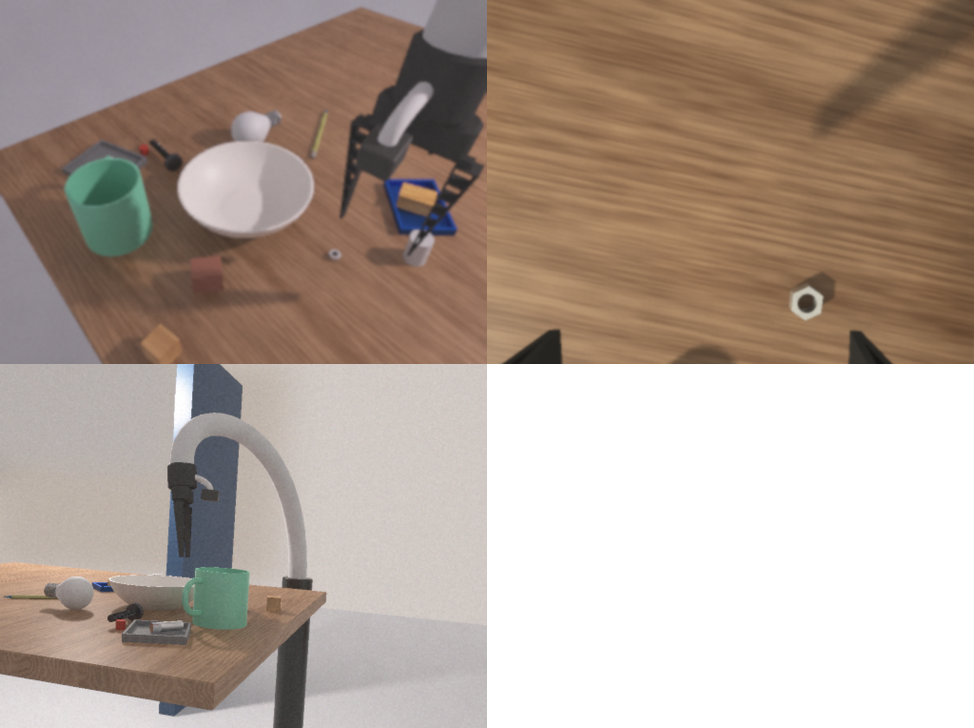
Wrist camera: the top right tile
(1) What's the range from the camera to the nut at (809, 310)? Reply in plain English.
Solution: The camera sees the nut at (809, 310) at a depth of 21.5 cm.
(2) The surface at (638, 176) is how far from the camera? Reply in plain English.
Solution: The surface at (638, 176) has a depth from the camera of 21.3 cm.
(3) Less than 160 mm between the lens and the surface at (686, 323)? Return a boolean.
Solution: false
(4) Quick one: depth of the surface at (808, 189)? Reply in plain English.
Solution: Looking through the camera, the surface at (808, 189) is about 21.6 cm away.
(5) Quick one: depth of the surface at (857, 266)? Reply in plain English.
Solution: The estimated depth of the surface at (857, 266) from the camera is 21.9 cm.
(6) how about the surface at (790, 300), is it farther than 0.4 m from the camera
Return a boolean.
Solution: false
